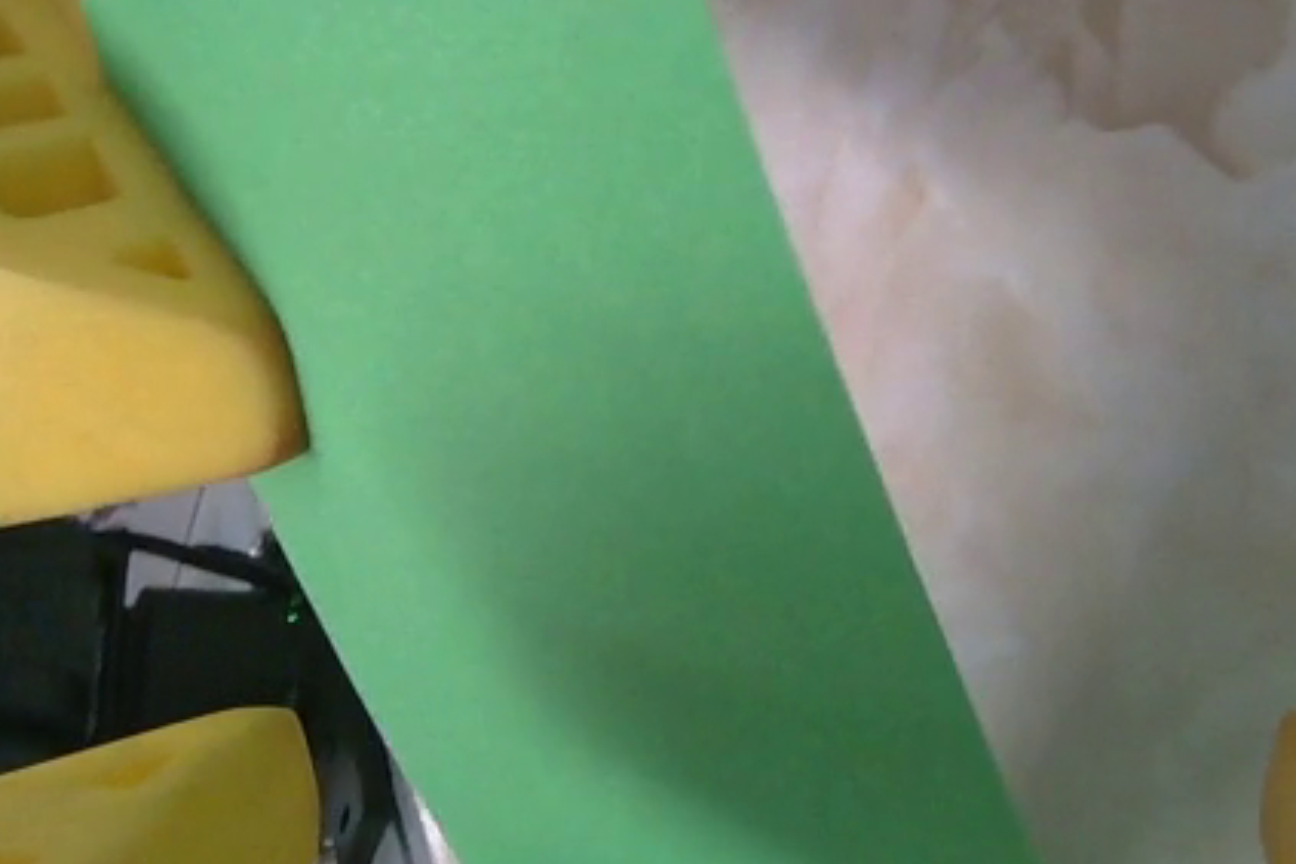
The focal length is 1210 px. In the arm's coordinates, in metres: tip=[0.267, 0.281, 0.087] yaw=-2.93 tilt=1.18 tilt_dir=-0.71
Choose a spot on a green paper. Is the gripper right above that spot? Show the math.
Green paper: at (589, 528)
Going straight down, the gripper lands at: (792, 774)
Gap right in the picture ≈ 0.006 m, ignoring height (the point only appears left of the landing spot because of the viewpoint)
Gap up in the picture ≈ 0.016 m
Picture right, in the arm's axes = (cos(yaw), sin(yaw)) = (cos(-2.93), sin(-2.93)) = (-0.978, -0.210)
Picture up, in the arm's axes = (-sin(yaw), cos(yaw)) = (0.210, -0.978)
Move = gap right × picture right + gap up × picture up = 0.006 × (-0.978, -0.210) + 0.016 × (0.210, -0.978) = (-0.003, -0.017) m
Goal = tip + move = (0.267, 0.281) + (-0.003, -0.017) = (0.264, 0.264) m
Length of the move = √((-0.003)² + (-0.017)²) = 0.017 m
Lined up (within 0.02 m)? 0.017 < 0.02, so yes
